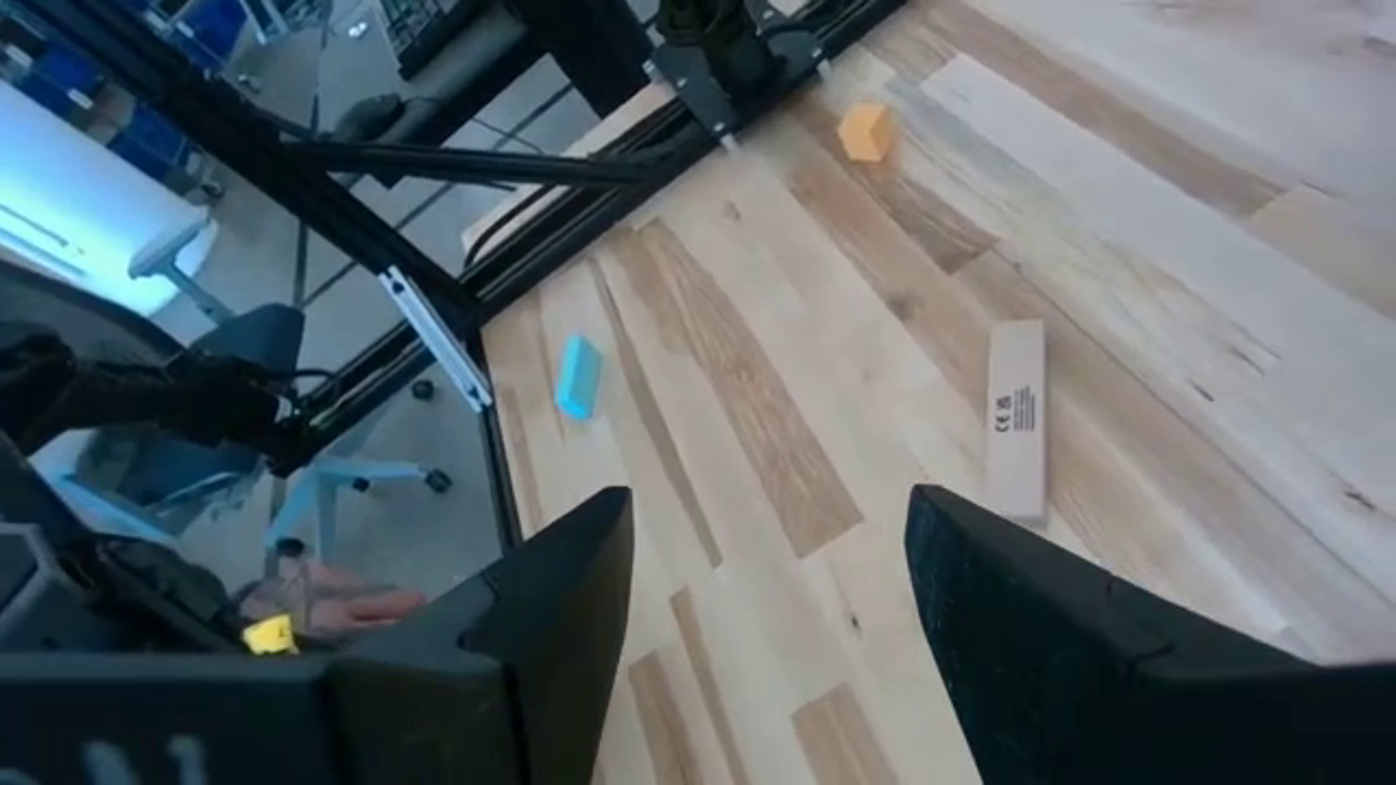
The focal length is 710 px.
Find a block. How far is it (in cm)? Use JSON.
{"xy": [1015, 443], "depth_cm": 38.0}
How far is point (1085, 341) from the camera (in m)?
0.40
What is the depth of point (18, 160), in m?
3.56
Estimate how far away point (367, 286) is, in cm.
294.3
